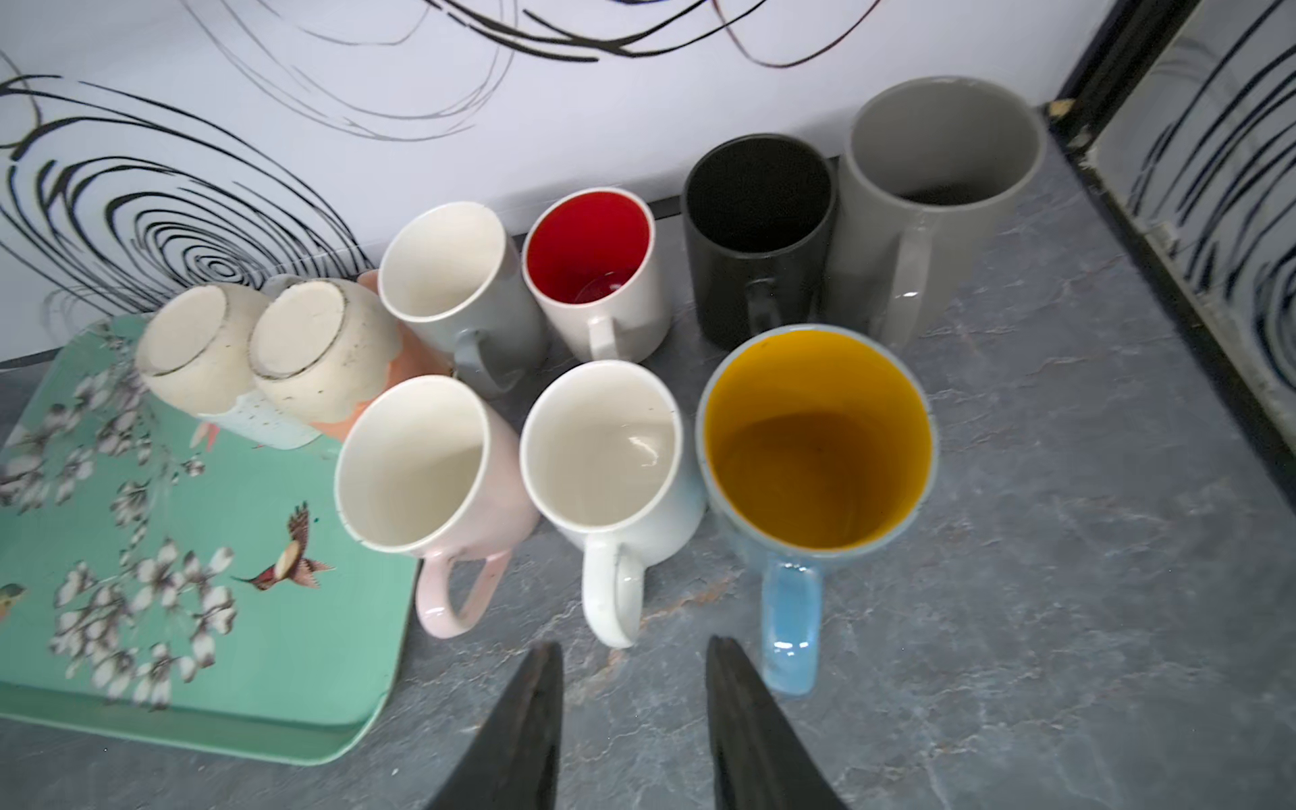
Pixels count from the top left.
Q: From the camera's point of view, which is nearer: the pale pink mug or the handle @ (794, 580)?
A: The handle
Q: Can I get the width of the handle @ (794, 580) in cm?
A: 1.9 cm
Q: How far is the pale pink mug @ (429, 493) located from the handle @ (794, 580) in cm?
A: 20.8 cm
